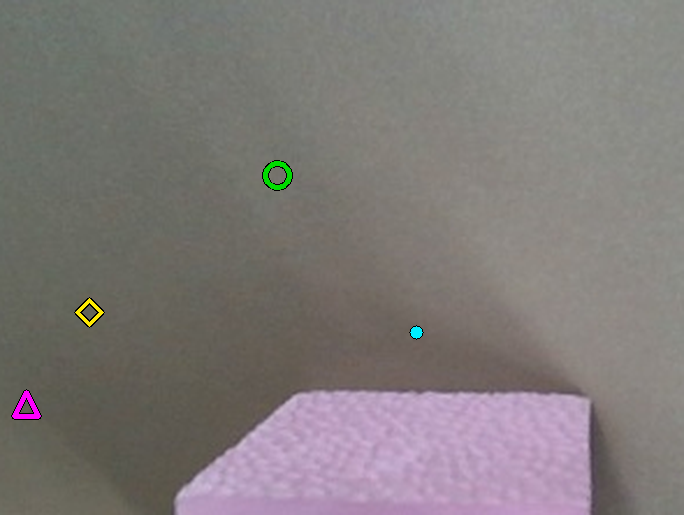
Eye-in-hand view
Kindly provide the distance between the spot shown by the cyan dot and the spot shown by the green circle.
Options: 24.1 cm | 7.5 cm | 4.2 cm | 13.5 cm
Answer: 4.2 cm
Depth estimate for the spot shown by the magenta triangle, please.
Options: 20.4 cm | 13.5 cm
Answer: 20.4 cm
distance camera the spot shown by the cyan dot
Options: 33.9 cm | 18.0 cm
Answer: 18.0 cm
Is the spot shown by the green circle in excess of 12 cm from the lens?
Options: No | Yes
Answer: Yes
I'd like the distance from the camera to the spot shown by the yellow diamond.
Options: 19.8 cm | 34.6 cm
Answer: 19.8 cm
